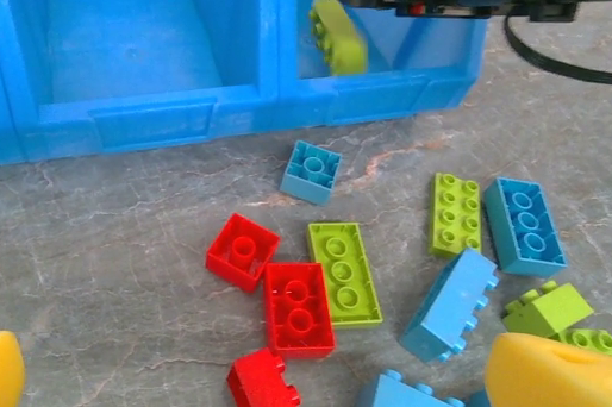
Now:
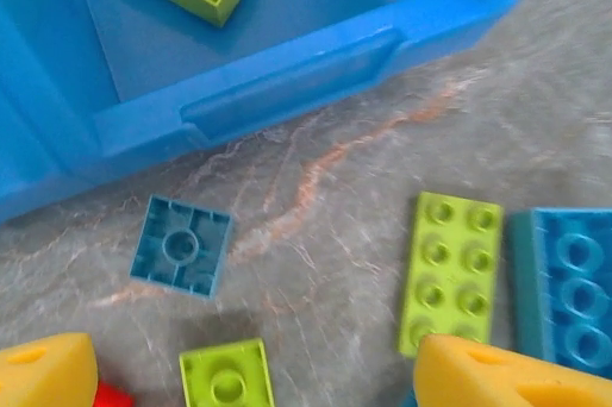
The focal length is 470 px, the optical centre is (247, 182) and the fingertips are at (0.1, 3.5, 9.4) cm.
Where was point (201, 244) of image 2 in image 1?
[325, 166]
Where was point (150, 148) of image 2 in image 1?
[315, 103]
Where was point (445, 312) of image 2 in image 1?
[457, 228]
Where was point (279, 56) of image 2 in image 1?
[374, 77]
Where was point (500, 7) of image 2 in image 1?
[471, 77]
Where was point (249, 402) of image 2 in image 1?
[349, 256]
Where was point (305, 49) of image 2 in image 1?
[386, 77]
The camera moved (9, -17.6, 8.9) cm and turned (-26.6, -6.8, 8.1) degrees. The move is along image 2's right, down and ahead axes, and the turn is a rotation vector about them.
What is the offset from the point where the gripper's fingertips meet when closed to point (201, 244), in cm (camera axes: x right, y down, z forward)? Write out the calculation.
Match in image 1: (325, 166)
Lens distortion: small
Without the rotation = (325, 166) rotated by (26.6, 6.8, -8.1) degrees = (380, -96)
Parallax in y = -96 - 244 = -340 px
Pixels from centre = -96 - 182 = -278 px
Depth = (focal length · move down - pixels from centre · move ahead) / parallax = (470 · (-17.6) - (-278) · 8.9) / (-340) = (-8272 - (-2474.2)) / (-340) = -5797.8 / (-340) = 17.1 cm
Right of the camera = (x - centre x) · depth / focal length = (201 - 247) · 17.1 / 470 = -1.7 cm
Down from the camera = (y - centre y) · depth / focal length = (244 - 182) · 17.1 / 470 = 2.3 cm
From the fingertips = (right, down, depth) - fingertips = (-1.7, 2.3, 17.1) - (0.1, 3.5, 9.4) = (-1.8, -1.2, 7.7) cm
Between the fingers? no
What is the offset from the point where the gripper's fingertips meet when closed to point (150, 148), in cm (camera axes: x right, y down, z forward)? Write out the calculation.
Match in image 1: (315, 103)
Lens distortion: small
Without the rotation = (315, 103) rotated by (26.6, 6.8, -8.1) degrees = (364, -184)
Parallax in y = -184 - 148 = -332 px
Pixels from centre = -184 - 182 = -366 px
Depth = (focal length · move down - pixels from centre · move ahead) / parallax = (470 · (-17.6) - (-366) · 8.9) / (-332) = (-8272 - (-3257.4)) / (-332) = -5014.6 / (-332) = 15.1 cm
Right of the camera = (x - centre x) · depth / focal length = (150 - 247) · 15.1 / 470 = -3.1 cm
Down from the camera = (y - centre y) · depth / focal length = (148 - 182) · 15.1 / 470 = -1.1 cm
From the fingertips = (right, down, depth) - fingertips = (-3.1, -1.1, 15.1) - (0.1, 3.5, 9.4) = (-3.2, -4.6, 5.7) cm
Between the fingers? no
